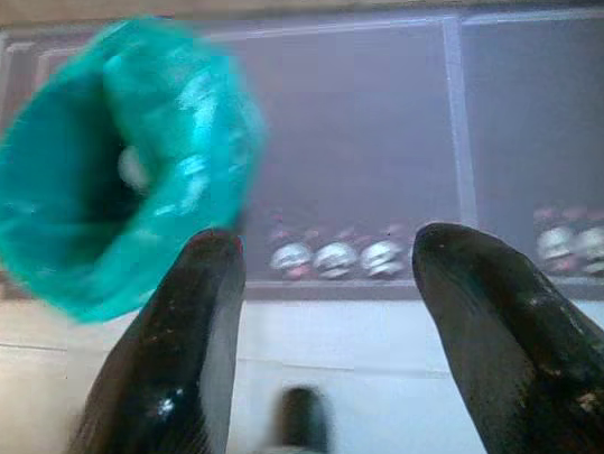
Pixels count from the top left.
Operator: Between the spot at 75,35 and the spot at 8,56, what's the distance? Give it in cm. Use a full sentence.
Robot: The spot at 75,35 and the spot at 8,56 are 13.7 centimeters apart.
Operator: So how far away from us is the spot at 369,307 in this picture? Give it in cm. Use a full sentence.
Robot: The spot at 369,307 sits 63.2 centimeters from the camera.
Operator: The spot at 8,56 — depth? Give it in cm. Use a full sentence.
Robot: Relative to the camera, the spot at 8,56 sits at a depth of 79.1 centimeters.
